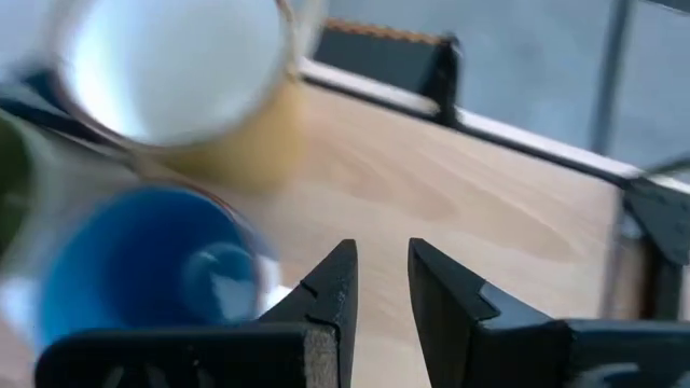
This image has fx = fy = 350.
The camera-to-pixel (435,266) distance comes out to 8.4 cm.
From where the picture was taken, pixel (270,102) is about 14.3 cm away.
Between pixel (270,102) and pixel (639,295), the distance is 30.0 cm.
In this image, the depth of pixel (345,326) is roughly 6.8 cm.
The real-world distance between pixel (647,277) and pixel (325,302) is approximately 31.0 cm.
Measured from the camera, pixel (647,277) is 26.6 cm away.
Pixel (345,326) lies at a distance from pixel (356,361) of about 17.7 cm.
